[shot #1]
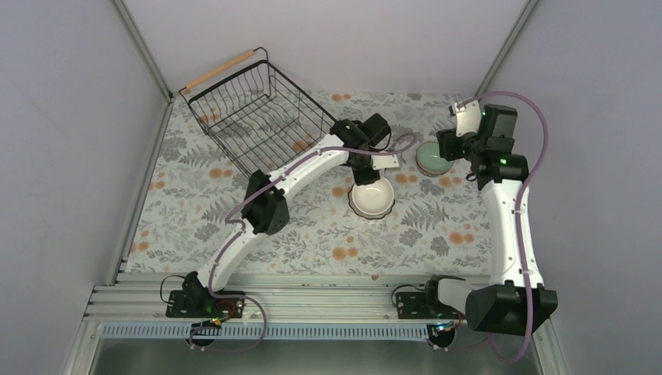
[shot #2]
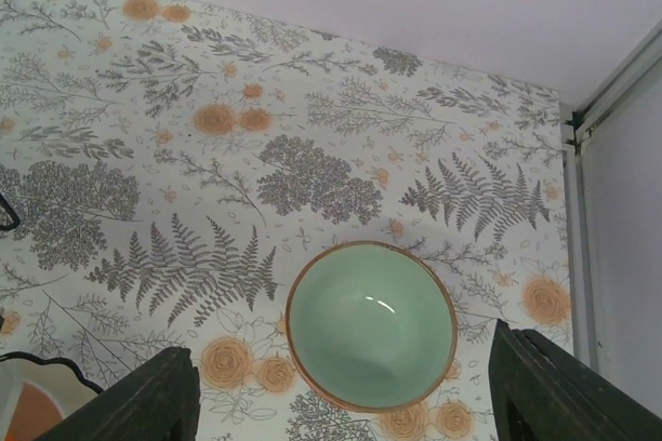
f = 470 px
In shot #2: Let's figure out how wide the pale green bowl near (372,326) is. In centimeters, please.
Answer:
Probably around 12.0 centimeters.
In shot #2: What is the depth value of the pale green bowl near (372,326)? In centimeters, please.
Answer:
It's about 36.4 centimeters away.
